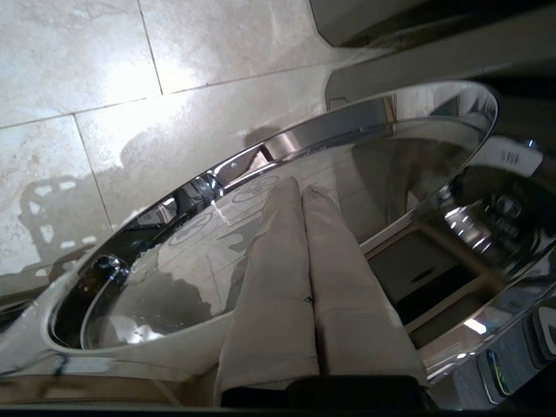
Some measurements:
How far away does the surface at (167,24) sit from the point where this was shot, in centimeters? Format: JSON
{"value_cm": 85.0}

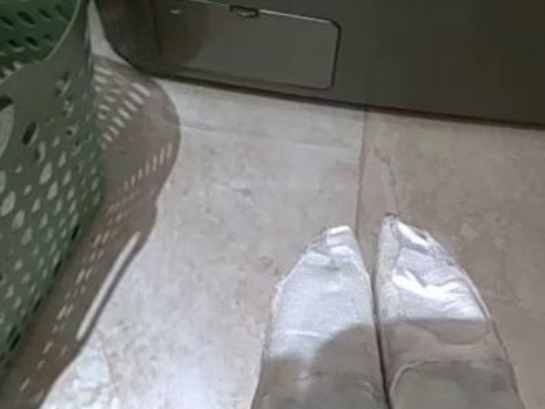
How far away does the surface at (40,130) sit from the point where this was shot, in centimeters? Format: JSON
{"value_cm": 58.1}

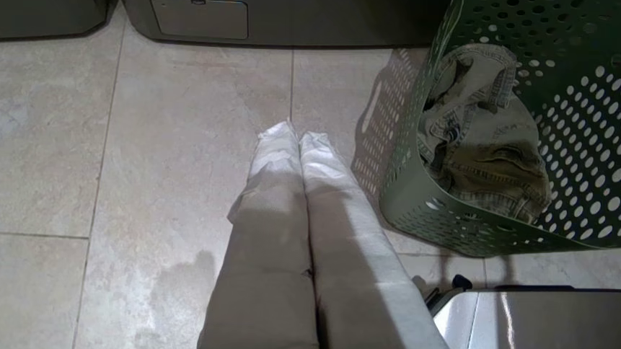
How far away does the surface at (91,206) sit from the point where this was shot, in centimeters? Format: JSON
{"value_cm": 79.5}

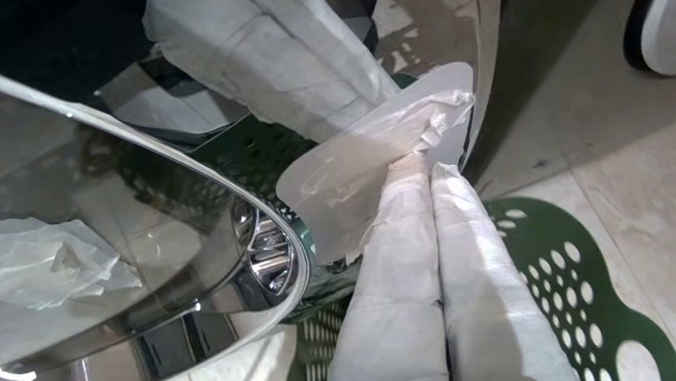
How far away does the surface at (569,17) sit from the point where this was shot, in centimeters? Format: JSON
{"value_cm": 25.1}

